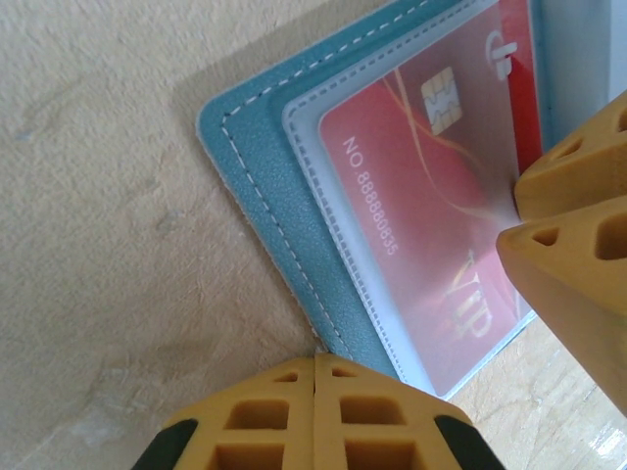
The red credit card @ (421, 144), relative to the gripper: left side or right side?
right
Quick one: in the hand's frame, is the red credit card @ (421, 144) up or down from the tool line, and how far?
up by 5.4 cm
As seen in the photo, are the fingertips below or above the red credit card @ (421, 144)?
below
